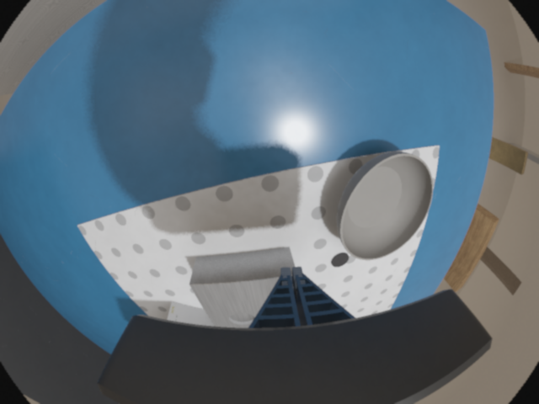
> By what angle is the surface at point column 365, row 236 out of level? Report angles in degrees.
39
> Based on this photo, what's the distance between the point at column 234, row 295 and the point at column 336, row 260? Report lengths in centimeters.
11
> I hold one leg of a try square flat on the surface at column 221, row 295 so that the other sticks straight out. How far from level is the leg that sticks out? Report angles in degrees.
90
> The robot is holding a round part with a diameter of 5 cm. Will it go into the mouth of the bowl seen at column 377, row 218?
Yes
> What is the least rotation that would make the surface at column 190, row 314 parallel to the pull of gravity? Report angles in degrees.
0
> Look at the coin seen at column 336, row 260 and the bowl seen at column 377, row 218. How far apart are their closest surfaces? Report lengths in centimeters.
2
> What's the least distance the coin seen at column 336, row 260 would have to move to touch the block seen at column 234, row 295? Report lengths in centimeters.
5
